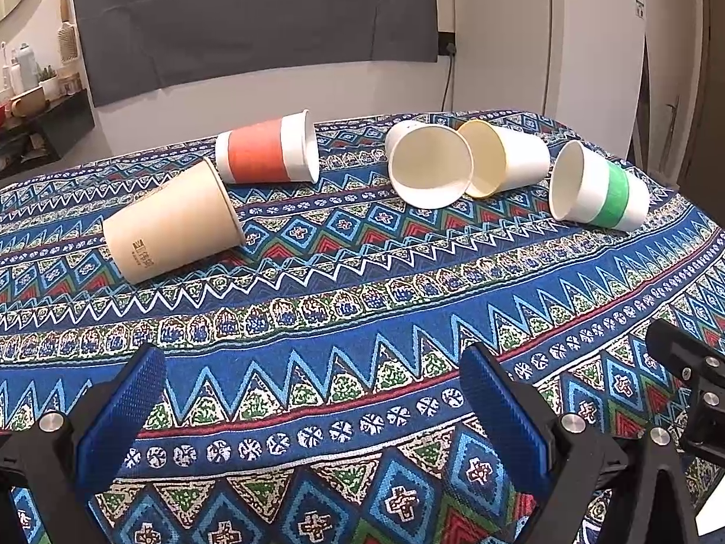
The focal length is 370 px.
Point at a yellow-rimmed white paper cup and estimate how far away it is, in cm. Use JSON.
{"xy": [507, 157], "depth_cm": 26.9}
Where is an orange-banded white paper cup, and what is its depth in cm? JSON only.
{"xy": [268, 148], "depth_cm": 31.8}
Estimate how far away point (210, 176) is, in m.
0.22
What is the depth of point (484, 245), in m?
0.25
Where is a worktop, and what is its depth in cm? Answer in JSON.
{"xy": [371, 308], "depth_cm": 21.2}
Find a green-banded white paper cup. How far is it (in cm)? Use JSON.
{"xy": [599, 193], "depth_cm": 23.1}
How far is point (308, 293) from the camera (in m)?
0.23
